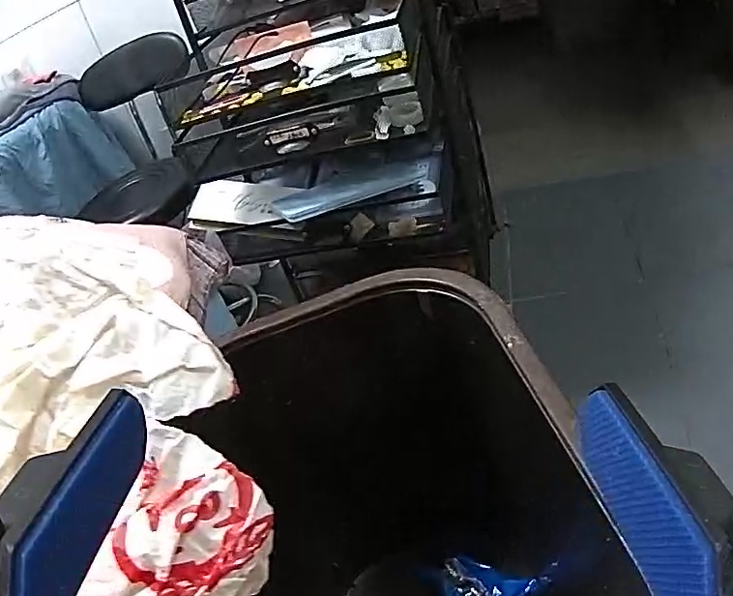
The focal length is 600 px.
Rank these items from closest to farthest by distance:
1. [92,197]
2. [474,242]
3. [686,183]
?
1. [474,242]
2. [92,197]
3. [686,183]

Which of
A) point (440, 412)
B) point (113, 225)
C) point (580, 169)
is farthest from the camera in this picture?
point (580, 169)

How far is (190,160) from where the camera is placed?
0.742m

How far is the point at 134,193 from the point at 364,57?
2.462ft

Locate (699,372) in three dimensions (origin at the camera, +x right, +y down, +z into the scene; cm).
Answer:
(61.4, 15.0, 97.6)

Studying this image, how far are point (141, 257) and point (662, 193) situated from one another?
4.521 ft

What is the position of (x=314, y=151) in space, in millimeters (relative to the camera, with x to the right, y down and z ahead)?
(-62, -175, 696)

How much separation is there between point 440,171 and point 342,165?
16.0 cm

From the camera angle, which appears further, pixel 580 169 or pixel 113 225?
pixel 580 169

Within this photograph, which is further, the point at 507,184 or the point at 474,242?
the point at 507,184

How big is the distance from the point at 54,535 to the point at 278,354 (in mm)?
295

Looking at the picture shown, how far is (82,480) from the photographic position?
0.291 ft

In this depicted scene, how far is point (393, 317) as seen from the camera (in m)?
0.371

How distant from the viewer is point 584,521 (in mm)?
251

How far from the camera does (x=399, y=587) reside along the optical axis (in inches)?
19.81

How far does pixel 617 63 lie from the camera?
212.5 cm

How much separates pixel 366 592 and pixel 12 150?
1.066m

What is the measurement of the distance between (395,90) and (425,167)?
0.175 metres

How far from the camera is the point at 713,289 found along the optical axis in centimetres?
111.1

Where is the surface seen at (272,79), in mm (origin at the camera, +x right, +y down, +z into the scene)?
(-113, -259, 672)

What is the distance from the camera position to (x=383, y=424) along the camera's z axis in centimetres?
42.2

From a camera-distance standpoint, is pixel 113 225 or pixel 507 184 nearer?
pixel 113 225

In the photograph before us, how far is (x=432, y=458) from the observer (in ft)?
1.462
